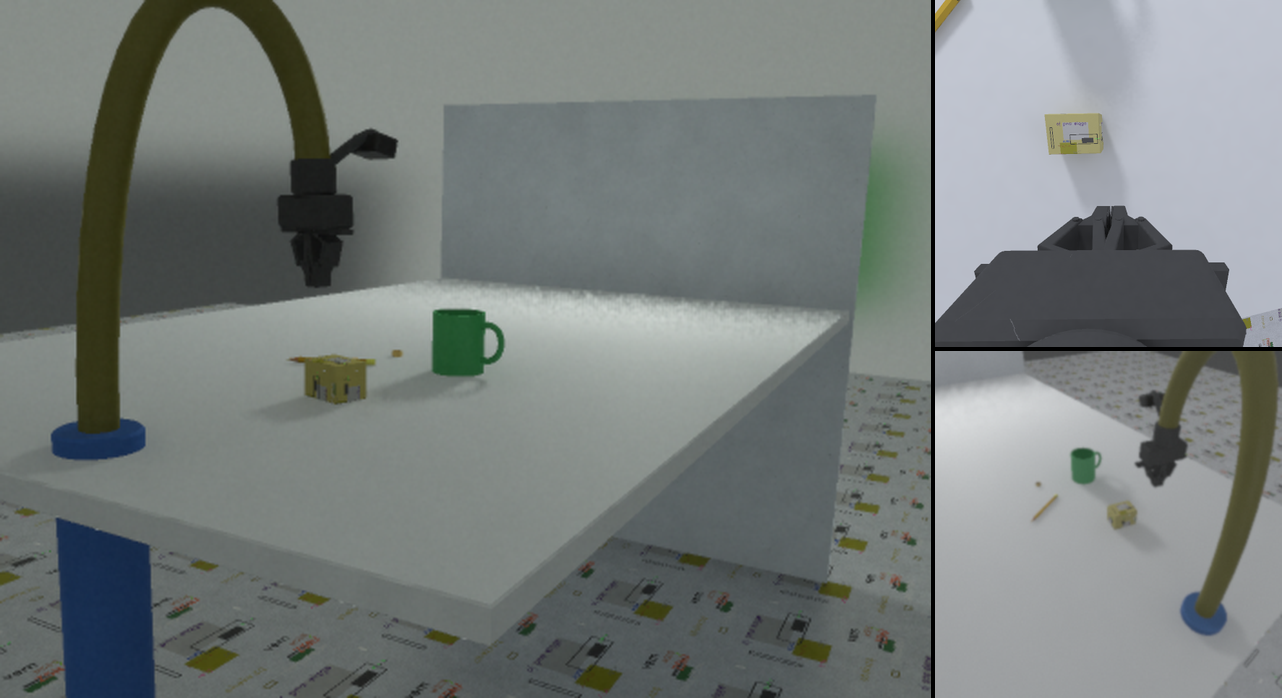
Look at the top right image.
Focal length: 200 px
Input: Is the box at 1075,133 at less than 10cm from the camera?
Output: no
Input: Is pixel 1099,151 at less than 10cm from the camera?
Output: no
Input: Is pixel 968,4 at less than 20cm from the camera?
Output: no
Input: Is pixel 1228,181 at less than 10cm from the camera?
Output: no
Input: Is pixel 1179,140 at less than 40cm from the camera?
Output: yes
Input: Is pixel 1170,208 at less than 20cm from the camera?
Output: no
